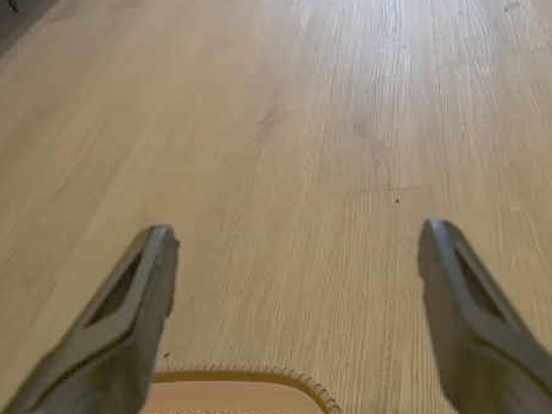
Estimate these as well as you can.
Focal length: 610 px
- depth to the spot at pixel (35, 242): 0.987 metres
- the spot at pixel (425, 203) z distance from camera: 0.798 metres
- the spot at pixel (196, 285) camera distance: 0.812 metres
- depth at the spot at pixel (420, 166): 0.854 metres
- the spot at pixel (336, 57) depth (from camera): 1.154 metres
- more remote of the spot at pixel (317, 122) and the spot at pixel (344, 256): the spot at pixel (317, 122)
